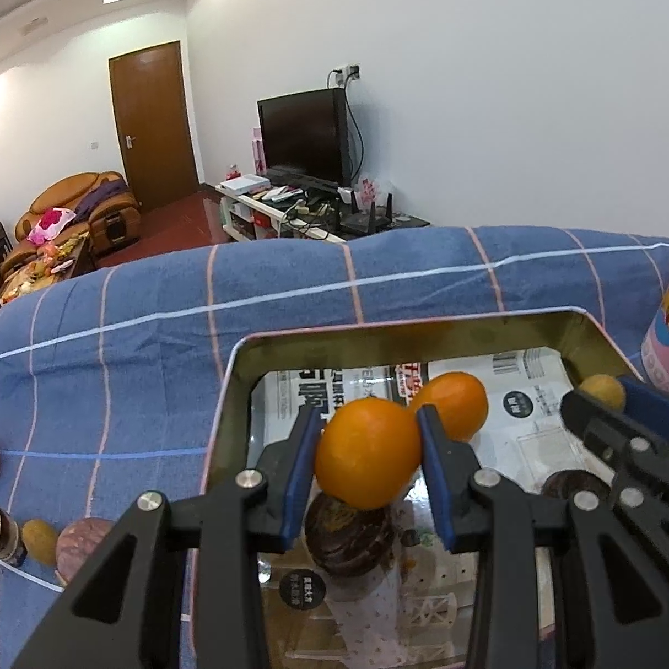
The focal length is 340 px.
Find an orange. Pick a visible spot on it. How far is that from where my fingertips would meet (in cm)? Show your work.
Where the fingertips would meet: at (365, 417), depth ≈ 13.1 cm
Orange: at (368, 456), depth ≈ 9.7 cm
Forward = object depth − fingertip depth = 9.7 − 13.1 = -3.4 cm
Right of the fingertips ≈ 0.1 cm
Down from the fingertips ≈ 0.3 cm
Total distance = √(forward² + right² + down²) = √((-3.4)² + 0.1² + 0.3²) = 3.4 cm
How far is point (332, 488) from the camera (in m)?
0.10
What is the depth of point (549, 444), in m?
0.15
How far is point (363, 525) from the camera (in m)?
0.11
